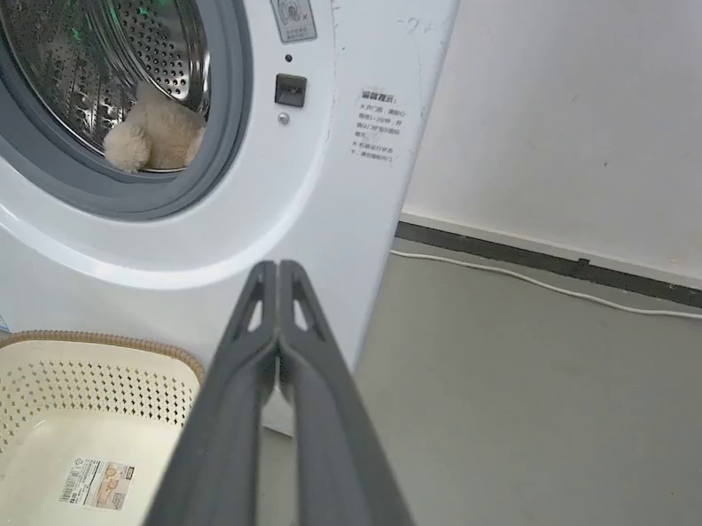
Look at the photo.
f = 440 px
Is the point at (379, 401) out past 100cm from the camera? No.
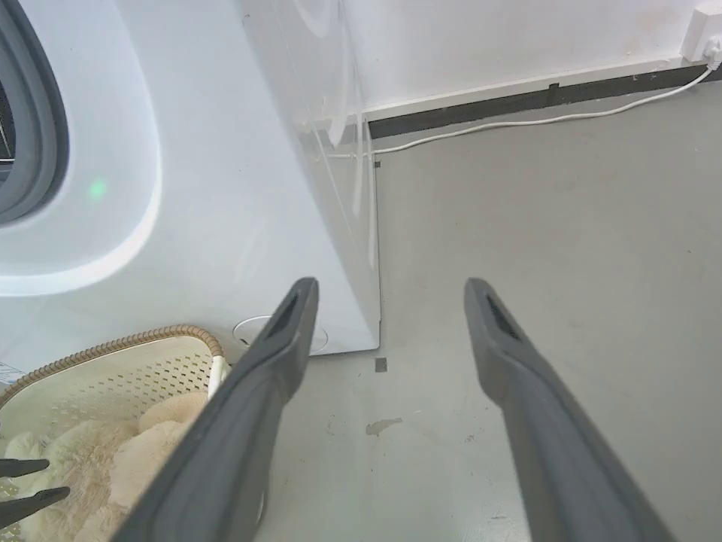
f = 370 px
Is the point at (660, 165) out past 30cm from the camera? Yes.
